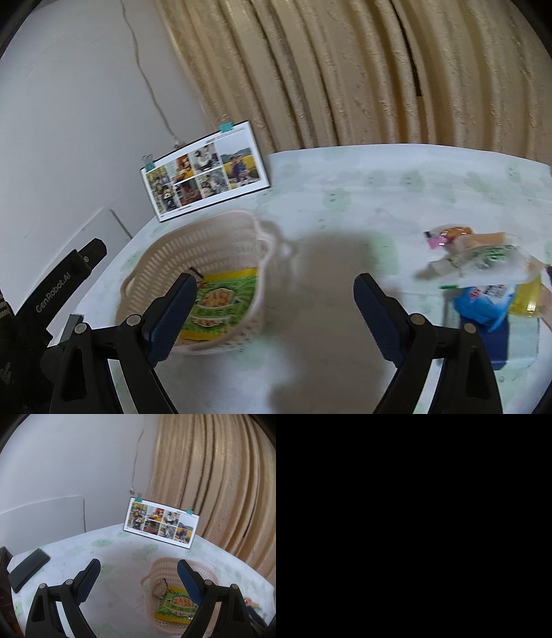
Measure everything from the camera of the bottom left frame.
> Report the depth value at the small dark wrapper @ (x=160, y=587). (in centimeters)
20.5 cm
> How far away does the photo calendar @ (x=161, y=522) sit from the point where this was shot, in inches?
16.2 in
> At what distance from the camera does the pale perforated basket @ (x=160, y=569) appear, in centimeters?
22.3 cm
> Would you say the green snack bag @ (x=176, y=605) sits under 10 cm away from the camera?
nope
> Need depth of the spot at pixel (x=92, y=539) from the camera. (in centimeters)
34.8 cm
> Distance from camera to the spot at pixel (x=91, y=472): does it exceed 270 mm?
yep
